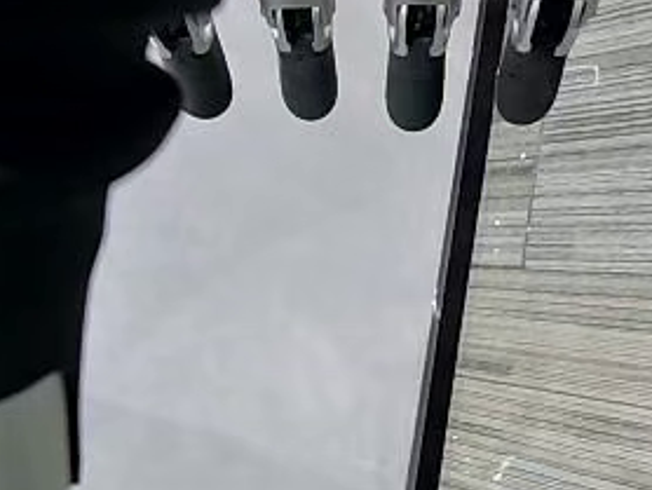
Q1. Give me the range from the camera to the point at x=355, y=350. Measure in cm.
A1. about 77.1 centimetres

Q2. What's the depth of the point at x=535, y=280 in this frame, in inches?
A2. about 31.8 inches

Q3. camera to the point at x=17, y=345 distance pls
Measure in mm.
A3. about 63 millimetres

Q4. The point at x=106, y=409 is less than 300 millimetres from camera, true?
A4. no

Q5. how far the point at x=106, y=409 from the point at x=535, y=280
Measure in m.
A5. about 0.472 metres

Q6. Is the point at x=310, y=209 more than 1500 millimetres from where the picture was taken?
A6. no

